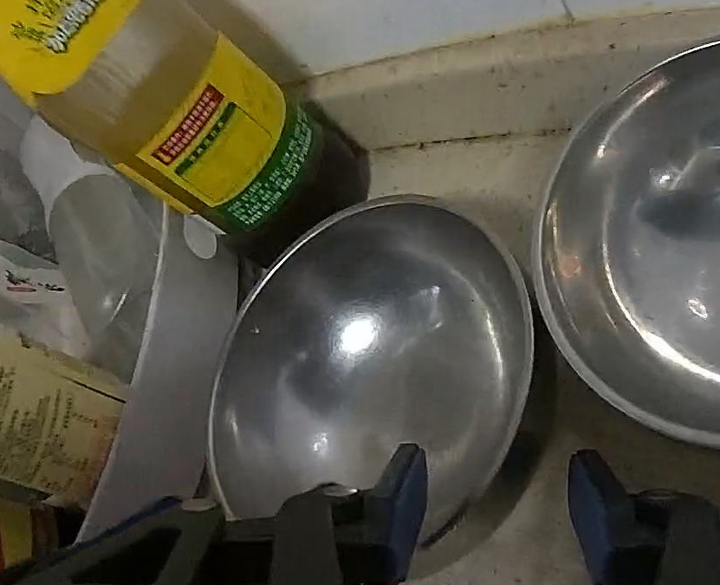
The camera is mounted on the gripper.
depth excess of the point at (x=459, y=82) over the yellow-labelled sauce bottle located at (x=81, y=32): 48 millimetres.
closer: the point at (x=513, y=565) or the white round tub located at (x=159, y=370): The point at (x=513, y=565).
lens-to-point at (x=44, y=350) distance: 220 millimetres.
less depth (the point at (x=435, y=120) vs the point at (x=548, y=206)): The point at (x=548, y=206).
